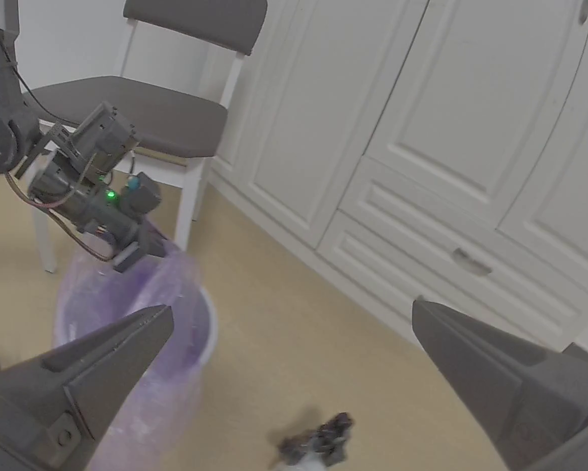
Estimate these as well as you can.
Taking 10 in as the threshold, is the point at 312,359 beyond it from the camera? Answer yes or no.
yes
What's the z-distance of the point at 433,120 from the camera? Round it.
I'd say 56 cm.
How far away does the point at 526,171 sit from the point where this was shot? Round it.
The camera is 47 cm from the point at 526,171.
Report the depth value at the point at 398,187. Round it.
Looks like 66 cm.
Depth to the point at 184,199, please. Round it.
Roughly 44 cm from the viewpoint.
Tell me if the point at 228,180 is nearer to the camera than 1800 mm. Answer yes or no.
yes
